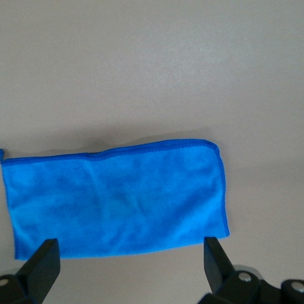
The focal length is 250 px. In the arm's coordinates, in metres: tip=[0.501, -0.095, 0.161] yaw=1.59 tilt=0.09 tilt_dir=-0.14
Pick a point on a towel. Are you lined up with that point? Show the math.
Towel: pixel (118, 196)
Where the gripper would land: (140, 174)
Gap right in the image ≈ -0.030 m
Gap up in the image ≈ -0.029 m
Image right, in the arm's axes = (cos(yaw), sin(yaw)) = (cos(1.59), sin(1.59)) = (-0.019, 1.000)
Image up, in the arm's axes = (-sin(yaw), cos(yaw)) = (-1.000, -0.019)
Move = gap right * image right + gap up * image up = -0.030 * (-0.019, 1.000) + (-0.029) * (-1.000, -0.019) = (0.030, -0.029) m
Target = tip + move = (0.501, -0.095) + (0.030, -0.029) = (0.531, -0.124) m
Distance to move = sqrt(0.030^2 + (-0.029)^2) = 0.042 m
Lined up (within 0.02 m)? 0.042 >= 0.02, so no
